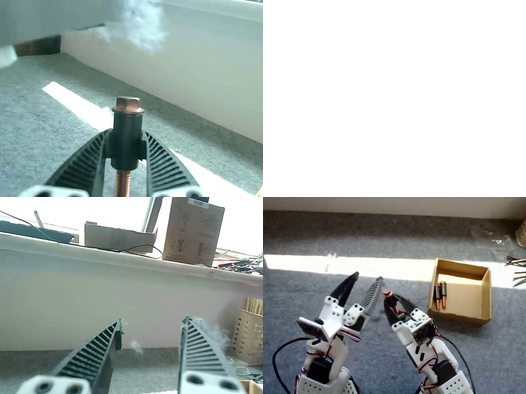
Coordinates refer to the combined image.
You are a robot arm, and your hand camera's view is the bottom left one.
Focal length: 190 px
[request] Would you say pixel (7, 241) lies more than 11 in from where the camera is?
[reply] Yes.
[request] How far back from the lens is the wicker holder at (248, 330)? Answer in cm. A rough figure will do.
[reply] 55 cm.
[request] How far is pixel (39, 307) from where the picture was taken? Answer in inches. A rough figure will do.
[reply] 17 in.
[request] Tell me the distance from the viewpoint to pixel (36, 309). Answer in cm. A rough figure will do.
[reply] 44 cm.
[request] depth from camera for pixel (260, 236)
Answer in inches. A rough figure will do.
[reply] 50 in.
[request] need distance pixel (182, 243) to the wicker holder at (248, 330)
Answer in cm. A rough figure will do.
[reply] 32 cm.
